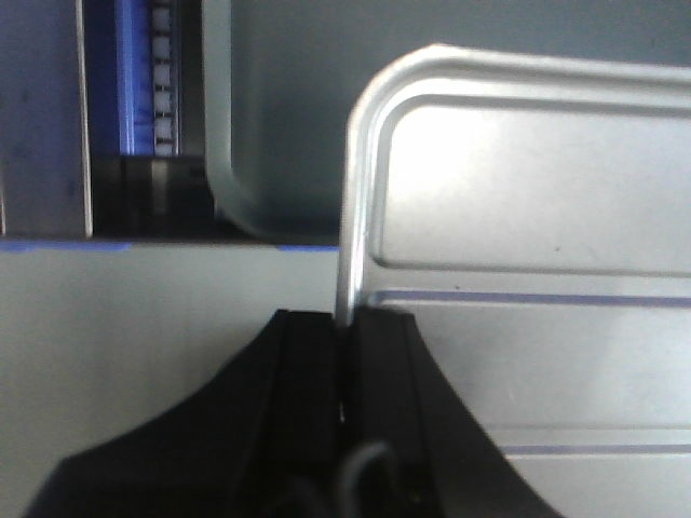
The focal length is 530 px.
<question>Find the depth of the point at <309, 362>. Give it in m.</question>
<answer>0.094</answer>
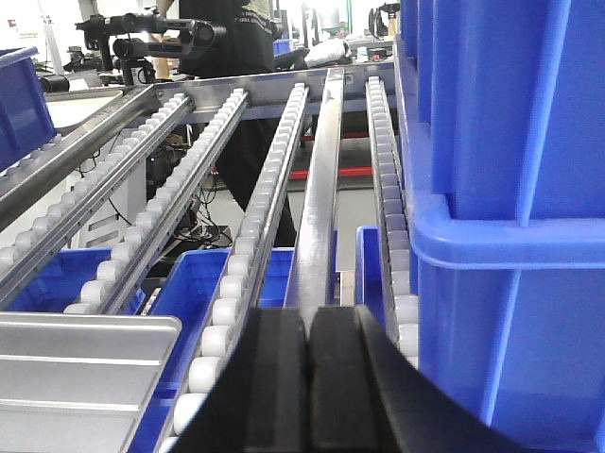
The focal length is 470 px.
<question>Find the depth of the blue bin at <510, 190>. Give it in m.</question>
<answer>0.219</answer>
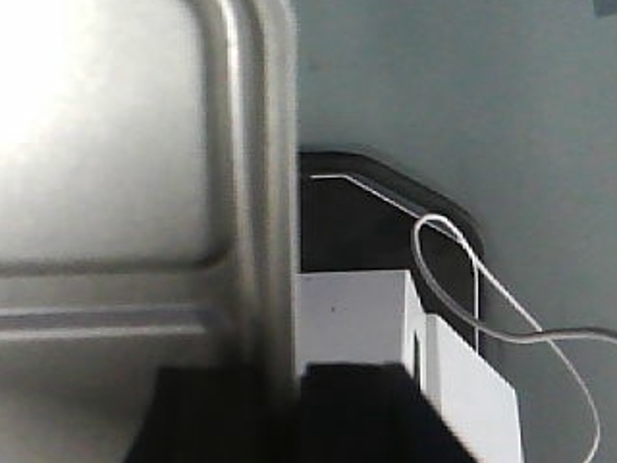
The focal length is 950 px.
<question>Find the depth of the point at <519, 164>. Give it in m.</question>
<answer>0.987</answer>
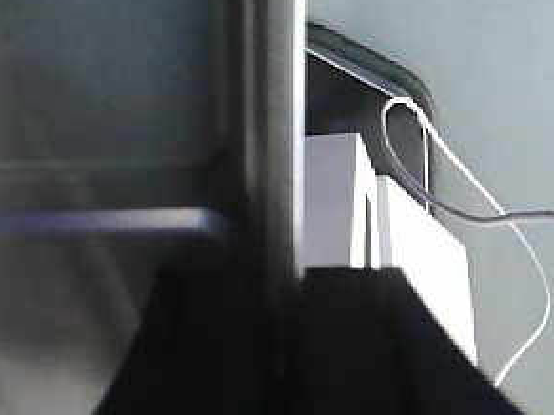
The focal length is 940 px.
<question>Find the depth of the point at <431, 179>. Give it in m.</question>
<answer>1.151</answer>
